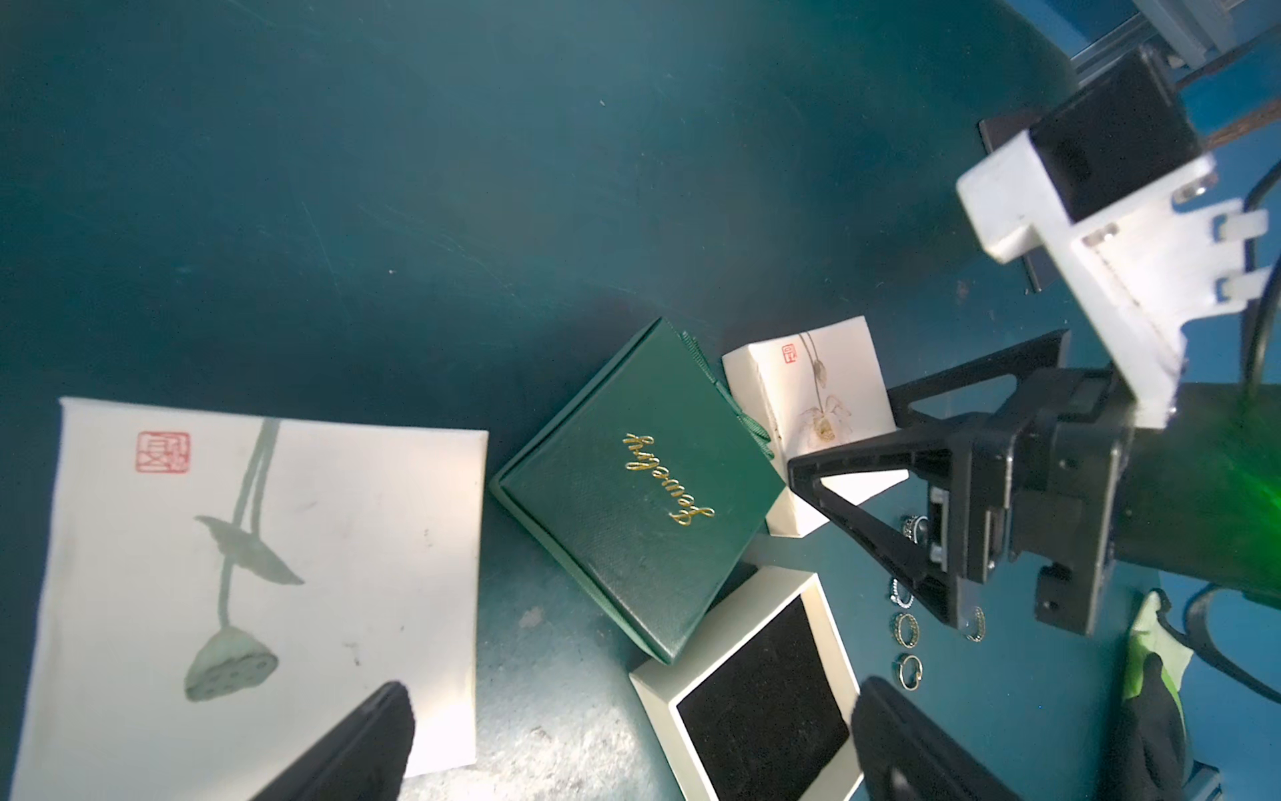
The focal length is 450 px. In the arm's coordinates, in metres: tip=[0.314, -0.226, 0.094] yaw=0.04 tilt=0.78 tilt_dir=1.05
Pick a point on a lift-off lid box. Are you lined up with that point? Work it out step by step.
Lift-off lid box: at (755, 694)
Where the gripper would land if it went straight down: (532, 602)
Gap right in the picture ≈ 0.087 m
Gap up in the picture ≈ -0.036 m
Picture right, in the arm's axes = (cos(yaw), sin(yaw)) = (cos(0.04), sin(0.04)) = (0.999, 0.040)
Picture up, in the arm's axes = (-sin(yaw), cos(yaw)) = (-0.040, 0.999)
Move = gap right × picture right + gap up × picture up = 0.087 × (0.999, 0.040) + (-0.036) × (-0.040, 0.999) = (0.088, -0.032) m
New position = tip + move = (0.314, -0.226) + (0.088, -0.032) = (0.402, -0.258) m
Distance to move = √(0.088² + (-0.032)²) = 0.094 m
Lined up (within 0.02 m)? 0.094 ≥ 0.02, so no
